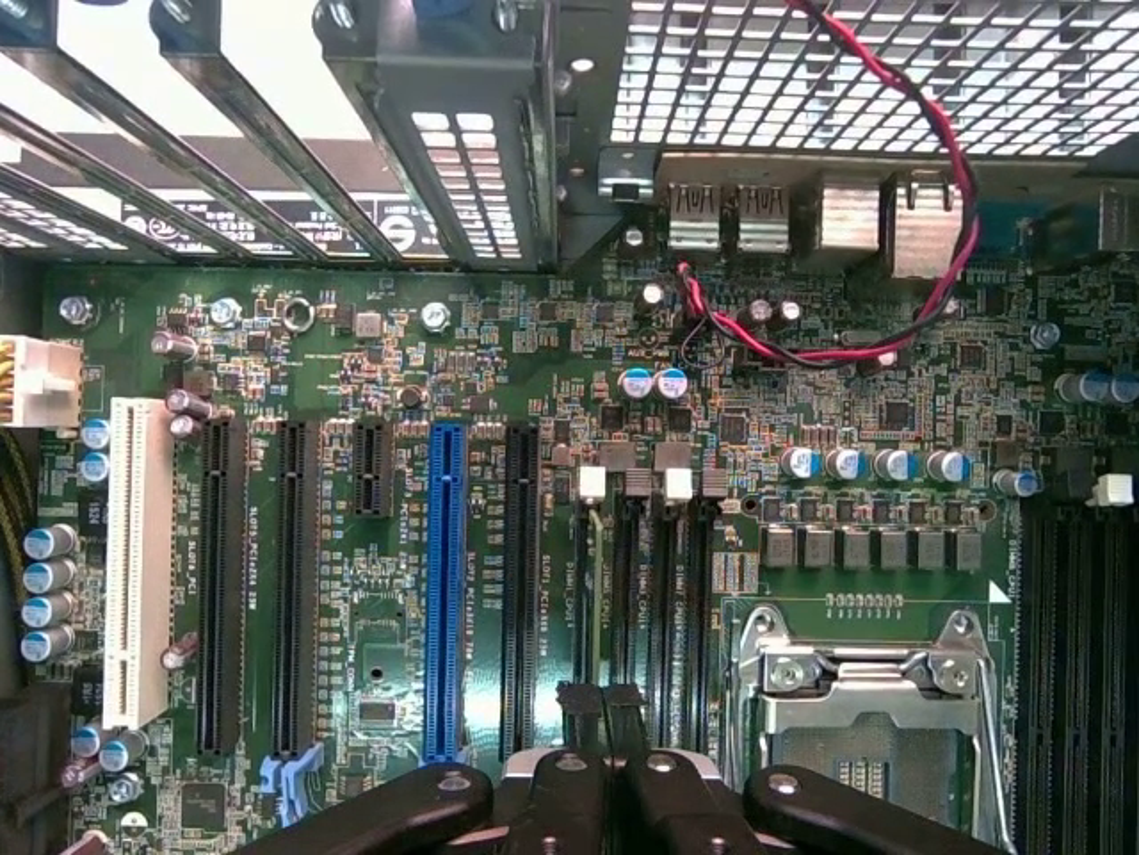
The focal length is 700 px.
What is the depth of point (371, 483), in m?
0.19
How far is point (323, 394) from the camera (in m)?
0.20
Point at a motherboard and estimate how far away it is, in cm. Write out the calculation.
Position in the image: (429, 499)
Edge pixels: (72, 559), (1020, 545)
Apparent span = sqrt((1020 - 72)**2 + (559 - 545)**2) = 948 px
True span ~ 26.6 cm
Distance from the camera = focal length * true span / apparent span = 700 * 26.6 / 948 = 19.6 cm
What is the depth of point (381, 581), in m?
0.20
